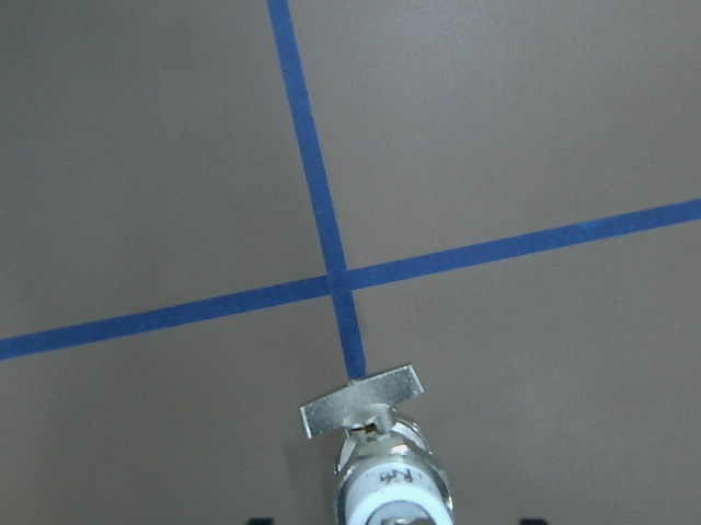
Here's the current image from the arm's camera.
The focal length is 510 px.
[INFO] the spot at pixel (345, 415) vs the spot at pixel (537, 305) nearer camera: the spot at pixel (345, 415)
